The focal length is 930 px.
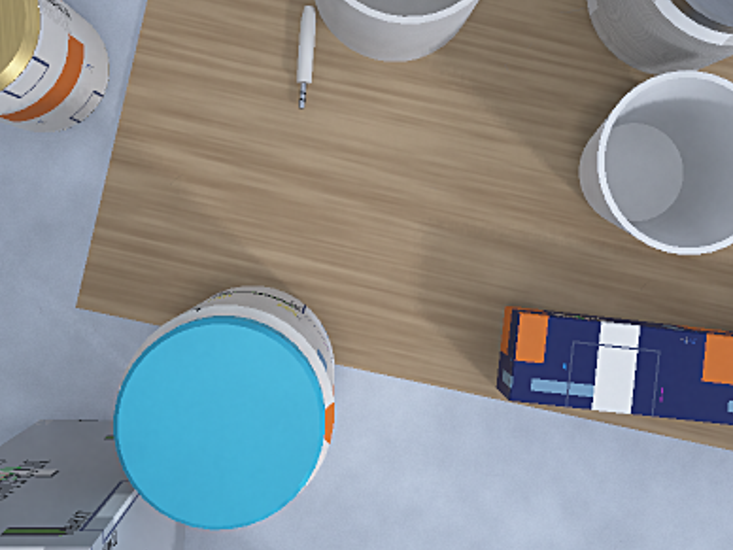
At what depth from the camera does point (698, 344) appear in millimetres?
458

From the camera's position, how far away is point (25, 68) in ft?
1.194

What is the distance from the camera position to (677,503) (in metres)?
0.503

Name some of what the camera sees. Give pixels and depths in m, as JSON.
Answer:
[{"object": "cup", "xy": [682, 163], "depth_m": 0.486}, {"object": "box", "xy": [692, 373], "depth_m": 0.459}]

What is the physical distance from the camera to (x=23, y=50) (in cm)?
36.0

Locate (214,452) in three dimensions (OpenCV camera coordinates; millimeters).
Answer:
(-56, 65, 346)

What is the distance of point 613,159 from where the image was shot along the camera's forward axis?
0.485 metres

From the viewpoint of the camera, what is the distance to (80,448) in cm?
42.7

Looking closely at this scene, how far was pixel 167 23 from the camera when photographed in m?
0.477

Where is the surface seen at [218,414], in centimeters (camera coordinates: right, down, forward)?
(-5.5, 5.1, 34.6)

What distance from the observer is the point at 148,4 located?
0.476 meters
